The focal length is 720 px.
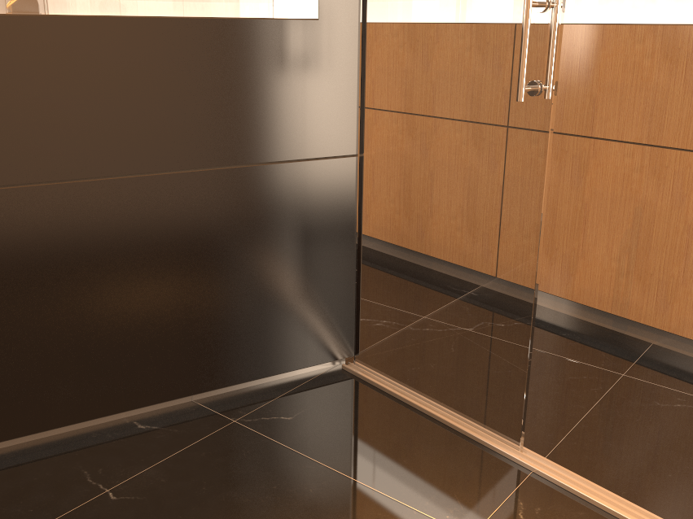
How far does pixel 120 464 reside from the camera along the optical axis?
244cm

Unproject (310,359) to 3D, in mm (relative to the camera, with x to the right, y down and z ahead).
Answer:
(-150, 417, 3032)

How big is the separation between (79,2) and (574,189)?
2.40 metres

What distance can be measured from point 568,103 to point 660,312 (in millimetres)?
1068

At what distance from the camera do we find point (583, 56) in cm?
336

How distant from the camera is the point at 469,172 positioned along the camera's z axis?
8.05ft

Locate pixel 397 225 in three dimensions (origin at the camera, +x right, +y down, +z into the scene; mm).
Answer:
(197, -130, 2771)

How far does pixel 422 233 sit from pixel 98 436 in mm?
1388

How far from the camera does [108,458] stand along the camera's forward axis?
248cm

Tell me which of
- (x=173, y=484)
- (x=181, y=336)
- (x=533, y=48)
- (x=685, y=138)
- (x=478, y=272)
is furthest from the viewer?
(x=685, y=138)

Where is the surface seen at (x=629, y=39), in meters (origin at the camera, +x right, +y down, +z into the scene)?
(1.25, -0.97, 3.18)

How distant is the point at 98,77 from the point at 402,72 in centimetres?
105

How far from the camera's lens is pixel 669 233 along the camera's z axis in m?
3.22

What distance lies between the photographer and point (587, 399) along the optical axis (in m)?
2.93

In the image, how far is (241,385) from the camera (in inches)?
116

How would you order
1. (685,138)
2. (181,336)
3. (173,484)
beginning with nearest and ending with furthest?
(173,484)
(181,336)
(685,138)

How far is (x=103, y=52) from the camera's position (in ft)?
7.49

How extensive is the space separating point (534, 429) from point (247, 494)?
3.59ft

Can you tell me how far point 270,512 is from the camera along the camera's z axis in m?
2.22

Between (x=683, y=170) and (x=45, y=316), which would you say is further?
(x=683, y=170)

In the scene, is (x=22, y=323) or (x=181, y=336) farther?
(x=181, y=336)

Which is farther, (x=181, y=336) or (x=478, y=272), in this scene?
(x=181, y=336)

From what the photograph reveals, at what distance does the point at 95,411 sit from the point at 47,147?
37.9 inches
